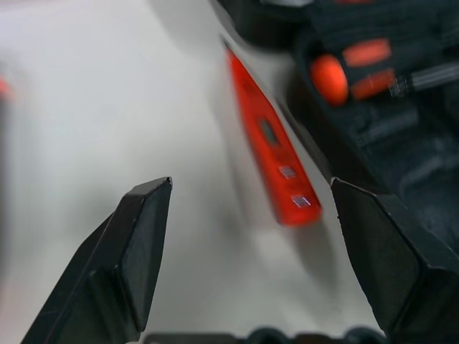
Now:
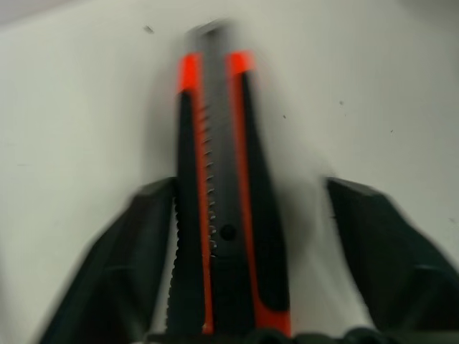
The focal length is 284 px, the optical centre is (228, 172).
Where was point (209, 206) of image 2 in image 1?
out of view
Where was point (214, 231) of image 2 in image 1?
out of view
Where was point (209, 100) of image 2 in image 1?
out of view
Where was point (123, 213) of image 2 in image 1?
on the gripper
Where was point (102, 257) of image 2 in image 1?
on the gripper
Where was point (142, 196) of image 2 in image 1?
on the gripper
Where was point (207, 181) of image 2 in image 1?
out of view
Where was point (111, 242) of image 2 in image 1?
on the gripper
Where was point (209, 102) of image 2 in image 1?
out of view
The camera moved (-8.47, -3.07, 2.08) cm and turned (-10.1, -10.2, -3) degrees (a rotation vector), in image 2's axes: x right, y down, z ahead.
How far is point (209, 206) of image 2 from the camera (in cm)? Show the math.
Match in image 1: out of view, so can't triangulate
Estimated depth ≈ 9.2 cm
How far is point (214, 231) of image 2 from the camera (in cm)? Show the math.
Match in image 1: out of view, so can't triangulate
Estimated depth ≈ 9.0 cm
